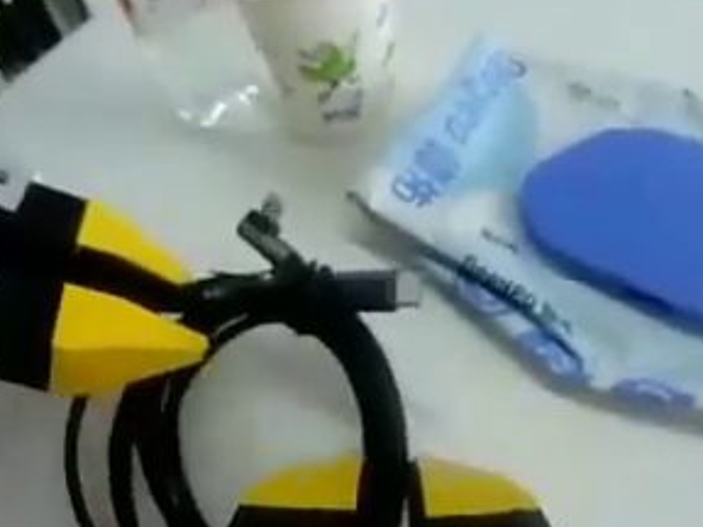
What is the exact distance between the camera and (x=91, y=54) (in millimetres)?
381

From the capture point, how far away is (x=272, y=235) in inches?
6.18

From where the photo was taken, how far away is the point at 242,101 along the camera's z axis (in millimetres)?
268

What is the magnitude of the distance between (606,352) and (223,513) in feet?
0.418

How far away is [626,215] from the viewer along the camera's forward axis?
0.156m

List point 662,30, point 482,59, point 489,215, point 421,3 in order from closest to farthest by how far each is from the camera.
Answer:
point 489,215 → point 482,59 → point 662,30 → point 421,3

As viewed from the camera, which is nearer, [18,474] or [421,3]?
[18,474]

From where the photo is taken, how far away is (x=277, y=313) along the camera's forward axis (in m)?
0.151

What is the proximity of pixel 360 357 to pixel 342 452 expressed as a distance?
1.28 inches

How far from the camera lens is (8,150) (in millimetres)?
322

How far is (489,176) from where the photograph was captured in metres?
0.183

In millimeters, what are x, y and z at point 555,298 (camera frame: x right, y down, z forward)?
(65, 12, 156)

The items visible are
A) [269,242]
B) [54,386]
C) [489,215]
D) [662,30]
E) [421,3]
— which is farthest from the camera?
[421,3]

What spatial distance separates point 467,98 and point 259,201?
0.097m

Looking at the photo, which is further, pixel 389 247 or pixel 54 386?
pixel 389 247

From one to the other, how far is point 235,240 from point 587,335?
0.138 m

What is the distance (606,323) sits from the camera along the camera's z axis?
147 millimetres

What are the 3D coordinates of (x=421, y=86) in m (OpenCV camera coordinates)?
(0.033, -0.086, 0.240)

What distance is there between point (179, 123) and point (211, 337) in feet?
0.525

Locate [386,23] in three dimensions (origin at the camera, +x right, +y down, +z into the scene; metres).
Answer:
(0.013, -0.096, 0.191)

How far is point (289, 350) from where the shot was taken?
173mm

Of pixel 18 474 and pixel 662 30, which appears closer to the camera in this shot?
pixel 18 474

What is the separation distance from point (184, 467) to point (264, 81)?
0.675 ft
